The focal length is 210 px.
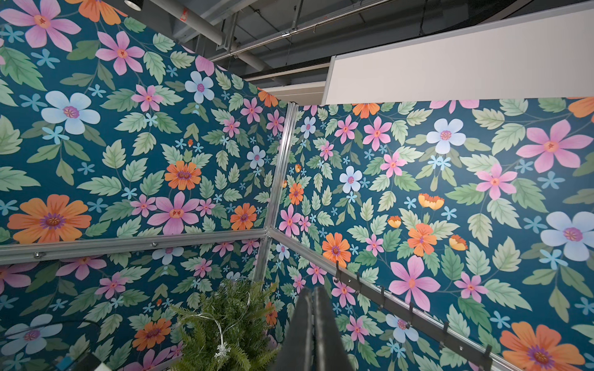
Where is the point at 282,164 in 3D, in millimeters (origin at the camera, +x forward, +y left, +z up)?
(923, 106, 69)

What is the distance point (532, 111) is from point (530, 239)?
256 mm

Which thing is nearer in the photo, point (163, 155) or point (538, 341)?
point (538, 341)

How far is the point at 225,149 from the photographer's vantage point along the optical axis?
74.8 cm

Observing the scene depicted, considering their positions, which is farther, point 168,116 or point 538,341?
point 168,116

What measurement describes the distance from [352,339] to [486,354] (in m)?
0.349

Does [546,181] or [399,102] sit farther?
[399,102]

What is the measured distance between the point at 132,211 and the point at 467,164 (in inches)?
35.22

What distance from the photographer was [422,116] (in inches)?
23.24

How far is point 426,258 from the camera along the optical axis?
1.821ft

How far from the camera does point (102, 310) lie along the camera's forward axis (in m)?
0.581

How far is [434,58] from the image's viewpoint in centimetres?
67.2

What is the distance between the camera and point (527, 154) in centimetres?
44.8

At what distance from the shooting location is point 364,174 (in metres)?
0.686

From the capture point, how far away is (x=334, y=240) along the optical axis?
0.739m

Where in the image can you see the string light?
(221, 338)

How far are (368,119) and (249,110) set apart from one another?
43.6cm

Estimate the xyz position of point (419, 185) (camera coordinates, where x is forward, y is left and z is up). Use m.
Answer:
(0.580, -0.314, -0.013)
